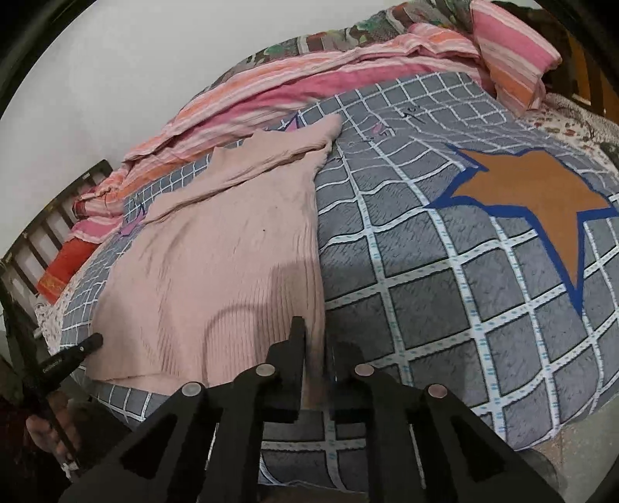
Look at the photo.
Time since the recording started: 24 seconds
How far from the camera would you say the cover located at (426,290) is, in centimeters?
About 11.3 centimeters

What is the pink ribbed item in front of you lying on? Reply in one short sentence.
It is lying on a bed with a grey checked cover.

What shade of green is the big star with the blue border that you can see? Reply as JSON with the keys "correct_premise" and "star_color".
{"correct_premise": false, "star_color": "brownish orange"}

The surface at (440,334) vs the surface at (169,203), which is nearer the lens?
The surface at (440,334)

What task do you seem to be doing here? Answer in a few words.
Folding or arranging clothing

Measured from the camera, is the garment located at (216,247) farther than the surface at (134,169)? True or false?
False

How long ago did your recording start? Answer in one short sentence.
The recording started 24 seconds ago.

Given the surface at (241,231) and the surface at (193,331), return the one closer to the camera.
The surface at (193,331)

